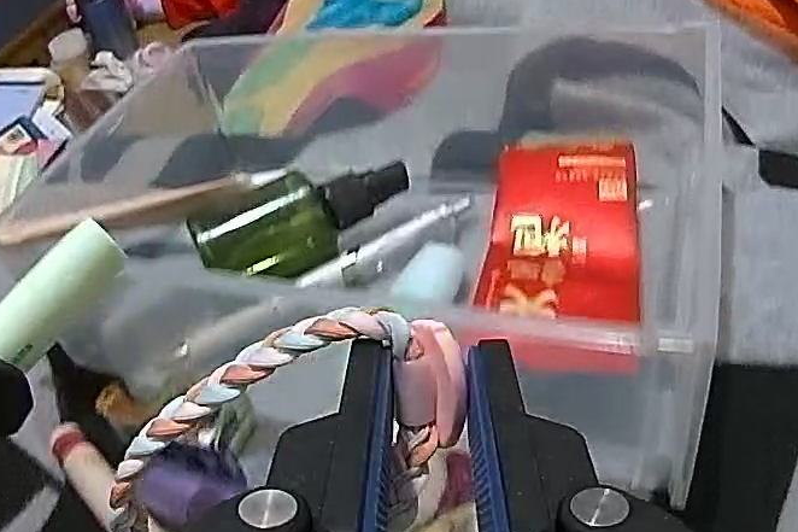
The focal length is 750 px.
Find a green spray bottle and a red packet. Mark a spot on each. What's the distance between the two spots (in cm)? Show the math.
Green spray bottle: at (289, 220), depth: about 29.8 cm
Red packet: at (561, 244), depth: about 26.4 cm
Offset across the image: about 10.3 cm
Depth offset = 29.8 - 26.4 = 3.4 cm
Distance = sqrt(offset across the image^2 + depth offset^2) = sqrt(10.3^2 + 3.4^2) = 10.8 cm
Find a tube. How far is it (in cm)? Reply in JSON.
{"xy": [36, 298], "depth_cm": 15.4}
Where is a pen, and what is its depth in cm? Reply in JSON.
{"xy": [398, 244], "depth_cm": 30.5}
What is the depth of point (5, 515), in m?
0.23
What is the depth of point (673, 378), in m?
0.16
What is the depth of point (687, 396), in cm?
16.7
